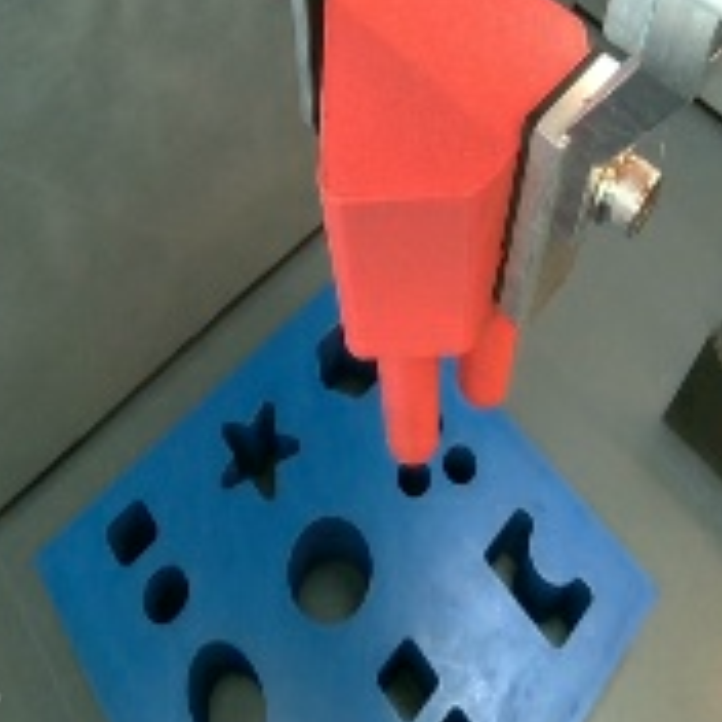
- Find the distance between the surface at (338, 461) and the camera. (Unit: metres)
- 0.36 metres
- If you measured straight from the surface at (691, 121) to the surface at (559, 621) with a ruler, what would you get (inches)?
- 15 inches
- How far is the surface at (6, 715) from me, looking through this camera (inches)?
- 14 inches
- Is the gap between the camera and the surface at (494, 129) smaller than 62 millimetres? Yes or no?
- No
